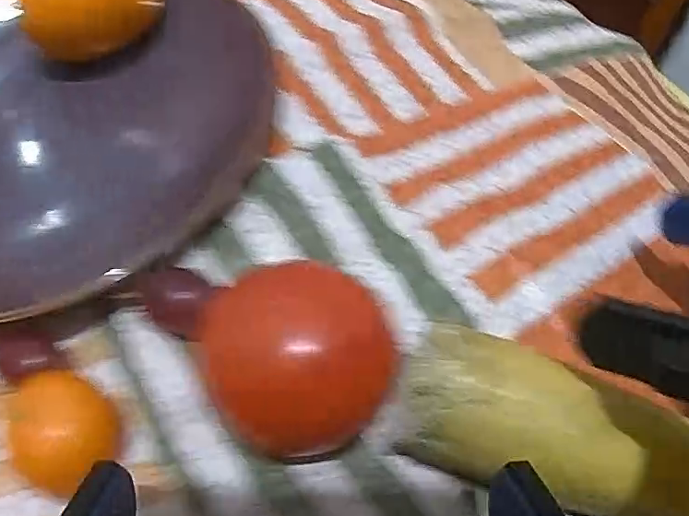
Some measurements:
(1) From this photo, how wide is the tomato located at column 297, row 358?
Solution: Around 0.045 metres, I'd say.
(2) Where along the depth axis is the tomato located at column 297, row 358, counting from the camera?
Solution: The tomato located at column 297, row 358 sits about 0.124 metres away.
